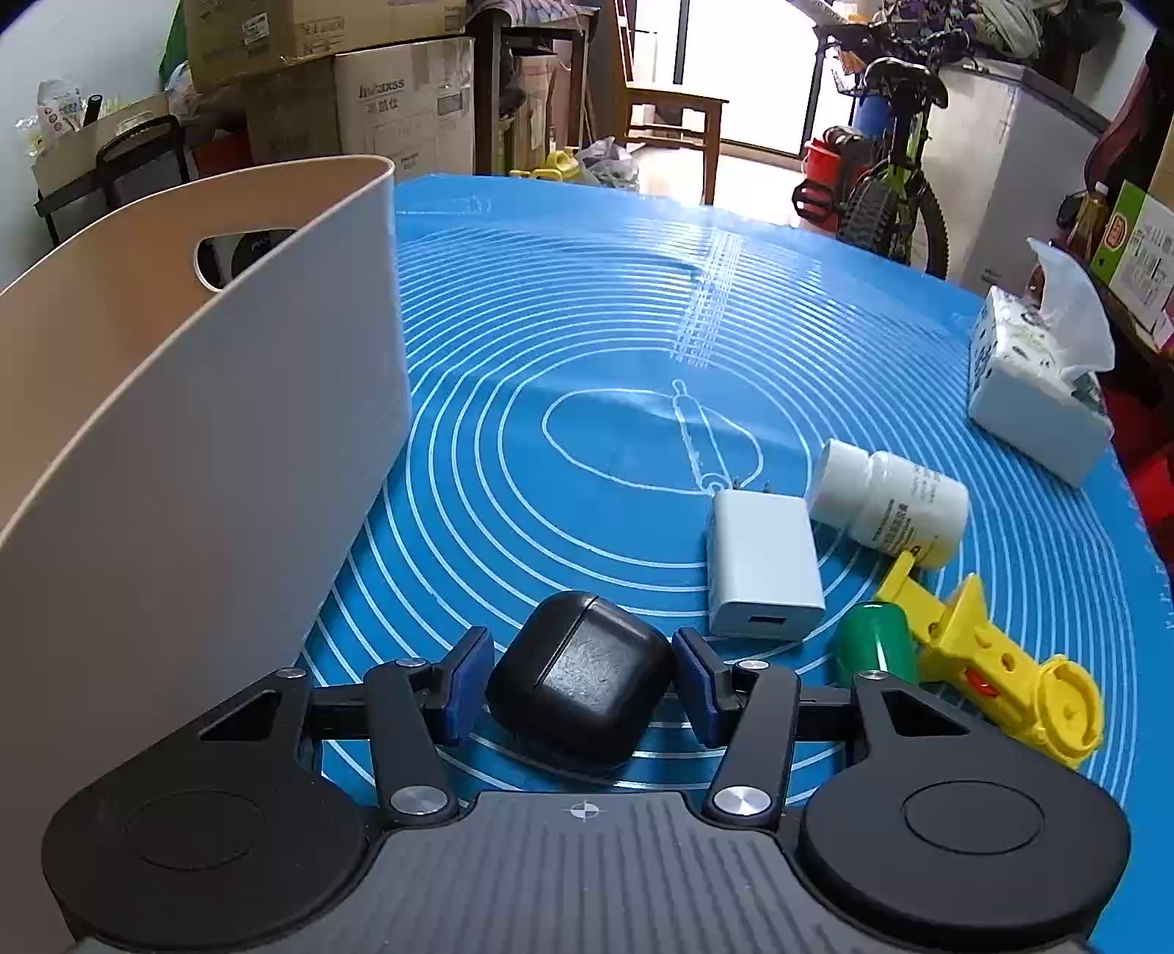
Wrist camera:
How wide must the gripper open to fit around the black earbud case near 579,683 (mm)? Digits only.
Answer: 37
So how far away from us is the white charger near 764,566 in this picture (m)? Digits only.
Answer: 0.160
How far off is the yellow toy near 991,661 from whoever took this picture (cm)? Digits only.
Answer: 14.1
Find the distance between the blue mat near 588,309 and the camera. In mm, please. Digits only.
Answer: 294
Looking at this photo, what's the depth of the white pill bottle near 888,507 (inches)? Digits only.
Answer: 6.7
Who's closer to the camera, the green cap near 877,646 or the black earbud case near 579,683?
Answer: black earbud case
